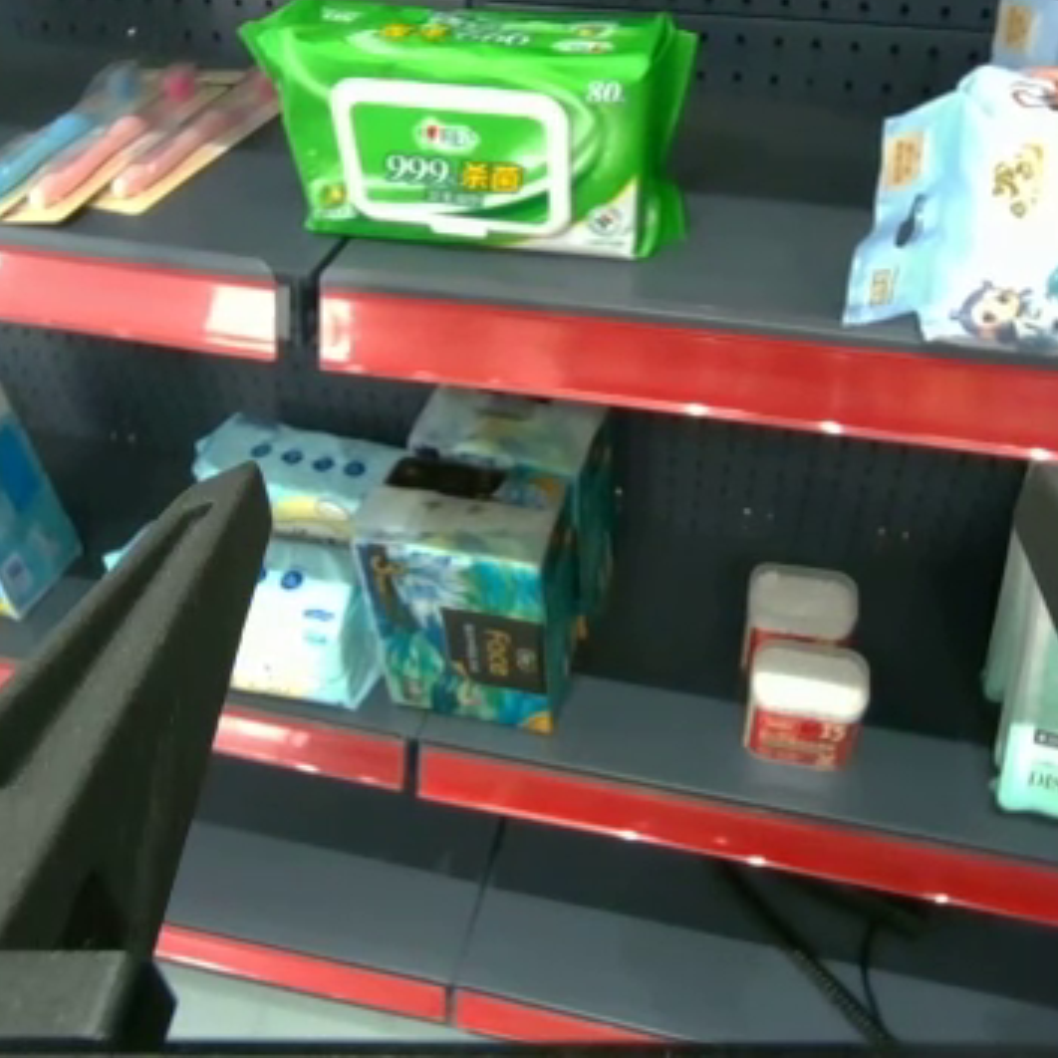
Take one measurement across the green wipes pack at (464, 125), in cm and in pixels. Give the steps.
Real size ≈ 18.4 cm
Edge pixels: (286, 114), (671, 138)
Size in the image = √((671 - 286)² + (138 - 114)²) = 386 px
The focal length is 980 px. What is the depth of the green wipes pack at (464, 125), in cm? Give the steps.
Depth = focal length × real size / size in the image = 980 × 18.4 / 386 = 46.7 cm
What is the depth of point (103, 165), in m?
0.546
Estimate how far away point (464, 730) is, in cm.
73.2
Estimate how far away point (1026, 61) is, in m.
0.501
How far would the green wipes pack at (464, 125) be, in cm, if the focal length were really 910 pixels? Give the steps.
Depth = focal length × real size / size in the image = 910 × 18.4 / 386 = 43.4 cm
